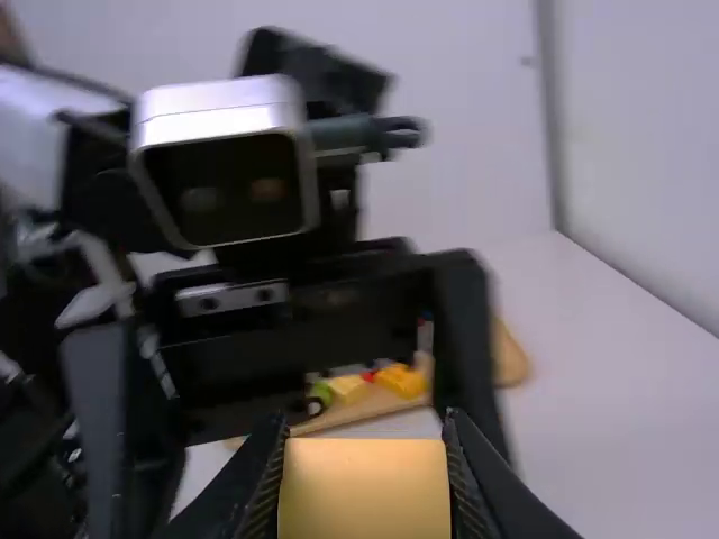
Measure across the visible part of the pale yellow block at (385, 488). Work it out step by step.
Physical size: about 3.1 cm
Opposite edges: (281, 488), (448, 488)
Size in pixels = 448 - 281 = 167 px
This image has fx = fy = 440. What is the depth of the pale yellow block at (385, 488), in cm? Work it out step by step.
Depth = focal length * physical size / size in pixels = 440 * 3.1 / 167 = 8.2 cm
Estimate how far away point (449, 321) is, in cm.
13.7
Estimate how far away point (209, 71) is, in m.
0.692
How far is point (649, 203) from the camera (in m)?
0.579
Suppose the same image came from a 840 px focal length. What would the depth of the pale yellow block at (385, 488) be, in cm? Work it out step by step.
Depth = focal length * physical size / size in pixels = 840 * 3.1 / 167 = 15.6 cm
